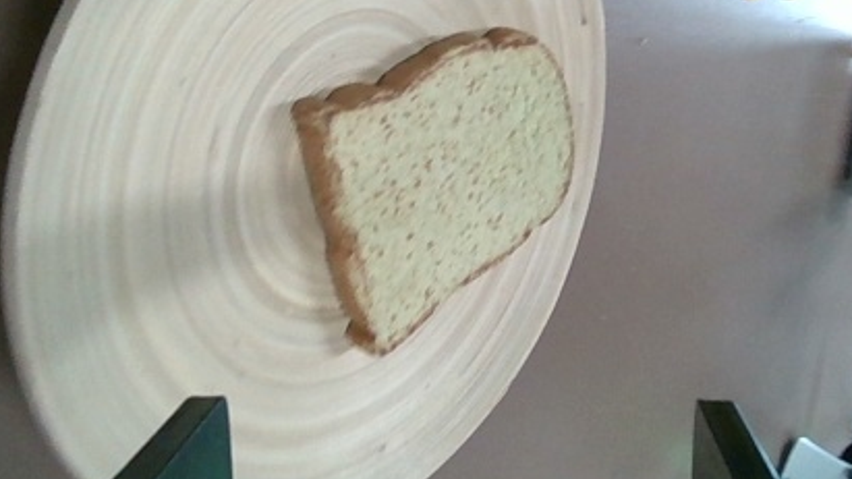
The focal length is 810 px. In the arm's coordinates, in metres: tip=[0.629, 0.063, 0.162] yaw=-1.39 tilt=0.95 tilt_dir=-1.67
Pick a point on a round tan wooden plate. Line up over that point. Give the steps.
Round tan wooden plate: pixel (154, 156)
Where the gripper would land: (111, 275)
Offset right in the image ≈ 0.023 m
Offset up in the image ≈ 0.030 m
Image right, in the arm's axes = (cos(yaw), sin(yaw)) = (cos(-1.39), sin(-1.39)) = (0.180, -0.984)
Image up, in the arm's axes = (-sin(yaw), cos(yaw)) = (0.984, 0.180)
Move = offset right * image right + offset up * image up = 0.023 * (0.180, -0.984) + 0.030 * (0.984, 0.180) = (0.034, -0.017) m
Target = tip + move = (0.629, 0.063) + (0.034, -0.017) = (0.663, 0.046) m
Distance to move = sqrt(0.034^2 + (-0.017)^2) = 0.038 m
Lined up already (within 0.02 m)? 0.038 >= 0.02, so no
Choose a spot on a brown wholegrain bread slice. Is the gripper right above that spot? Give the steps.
Brown wholegrain bread slice: pixel (440, 175)
Where the gripper would land: (111, 275)
Offset right in the image ≈ 0.147 m
Offset up in the image ≈ -0.012 m, after correcting for the viewing angle (in raw pixels, the point is above the landing spot)
Image right, in the arm's axes = (cos(yaw), sin(yaw)) = (cos(-1.39), sin(-1.39)) = (0.180, -0.984)
Image up, in the arm's axes = (-sin(yaw), cos(yaw)) = (0.984, 0.180)
Move = offset right * image right + offset up * image up = 0.147 * (0.180, -0.984) + (-0.012) * (0.984, 0.180) = (0.015, -0.147) m
Target = tip + move = (0.629, 0.063) + (0.015, -0.147) = (0.644, -0.084) m
Distance to move = sqrt(0.015^2 + (-0.147)^2) = 0.148 m
Lined up (within 0.02 m)? 0.148 >= 0.02, so no
